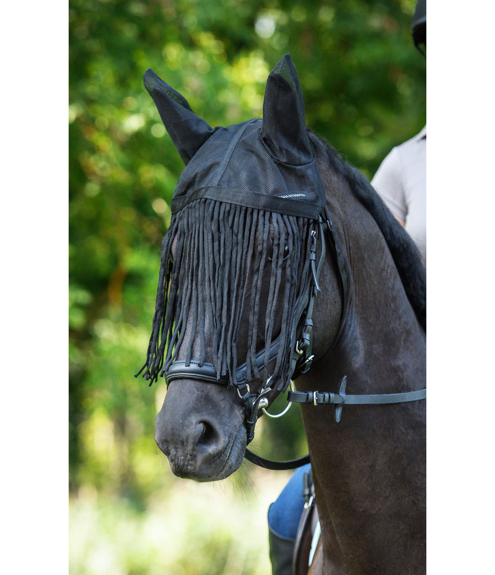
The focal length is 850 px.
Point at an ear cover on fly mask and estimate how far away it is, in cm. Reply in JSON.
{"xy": [285, 115], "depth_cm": 134.3}
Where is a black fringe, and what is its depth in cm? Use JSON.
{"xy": [227, 288], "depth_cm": 131.1}
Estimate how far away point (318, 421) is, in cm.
148.0
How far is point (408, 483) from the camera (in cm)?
147.7
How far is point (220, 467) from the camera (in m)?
1.272
